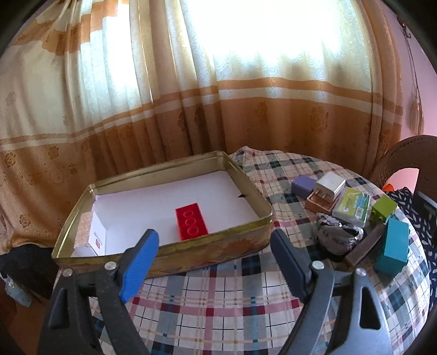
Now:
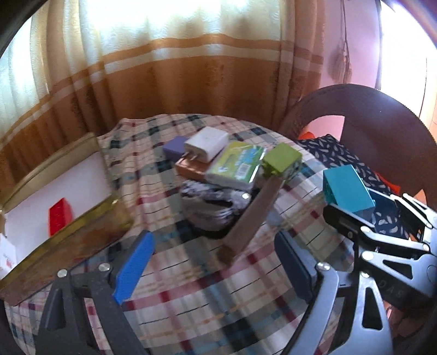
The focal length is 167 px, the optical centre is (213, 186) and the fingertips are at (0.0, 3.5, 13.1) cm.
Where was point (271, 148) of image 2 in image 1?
[371, 197]
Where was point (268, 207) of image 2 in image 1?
[376, 241]
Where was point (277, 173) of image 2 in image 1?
[382, 218]
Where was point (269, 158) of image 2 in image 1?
[377, 206]
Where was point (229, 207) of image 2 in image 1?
[354, 236]
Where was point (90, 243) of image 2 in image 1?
[230, 250]
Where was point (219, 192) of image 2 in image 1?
[345, 226]
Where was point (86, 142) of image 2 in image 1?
[214, 159]
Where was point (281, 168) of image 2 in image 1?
[386, 214]
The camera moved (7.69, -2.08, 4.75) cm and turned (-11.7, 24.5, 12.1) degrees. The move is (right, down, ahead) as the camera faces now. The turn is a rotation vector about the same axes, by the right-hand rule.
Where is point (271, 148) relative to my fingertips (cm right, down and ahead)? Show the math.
Same point in image 1: (371, 197)
Lens distortion: too large to triangulate
Depth by eye ~ 23.0 cm
Right of the camera ~ 8.5 cm
Down from the camera ~ -5.7 cm
From the fingertips = (right, down, depth) - fingertips = (8.5, -5.7, 23.0) - (0.0, 3.5, 13.1) = (8.5, -9.2, 9.9) cm
Between the fingers? no
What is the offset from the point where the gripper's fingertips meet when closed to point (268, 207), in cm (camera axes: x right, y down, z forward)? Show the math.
Same point in image 1: (376, 241)
Lens distortion: too large to triangulate
Depth by eye ~ 14.2 cm
Right of the camera ~ 4.9 cm
Down from the camera ~ 1.8 cm
From the fingertips = (right, down, depth) - fingertips = (4.9, 1.8, 14.2) - (0.0, 3.5, 13.1) = (4.9, -1.7, 1.1) cm
Between the fingers? maybe
